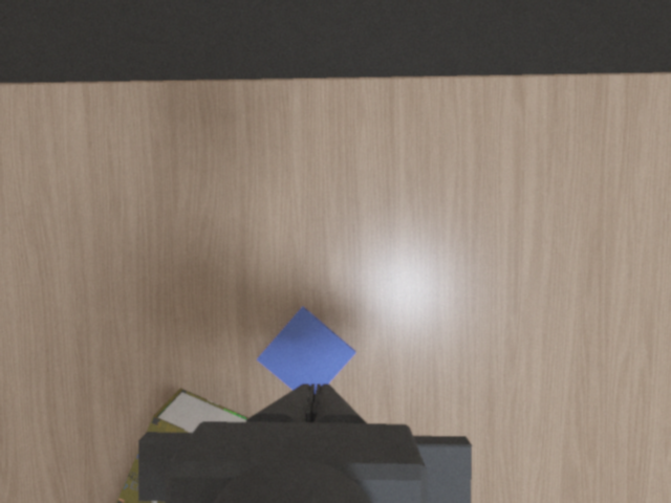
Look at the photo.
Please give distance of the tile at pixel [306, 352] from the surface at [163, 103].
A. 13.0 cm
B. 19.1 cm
B
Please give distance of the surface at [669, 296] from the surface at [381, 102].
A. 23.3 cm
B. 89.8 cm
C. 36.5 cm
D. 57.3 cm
A
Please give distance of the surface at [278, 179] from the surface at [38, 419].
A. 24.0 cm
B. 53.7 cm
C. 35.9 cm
A
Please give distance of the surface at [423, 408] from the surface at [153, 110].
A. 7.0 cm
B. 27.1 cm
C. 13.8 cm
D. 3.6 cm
B
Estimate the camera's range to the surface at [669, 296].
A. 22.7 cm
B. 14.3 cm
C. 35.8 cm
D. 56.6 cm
A
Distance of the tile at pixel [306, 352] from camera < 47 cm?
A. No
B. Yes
B
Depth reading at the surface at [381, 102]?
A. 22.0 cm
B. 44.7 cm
A
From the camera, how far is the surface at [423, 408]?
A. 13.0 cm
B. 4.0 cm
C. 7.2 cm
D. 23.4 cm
D
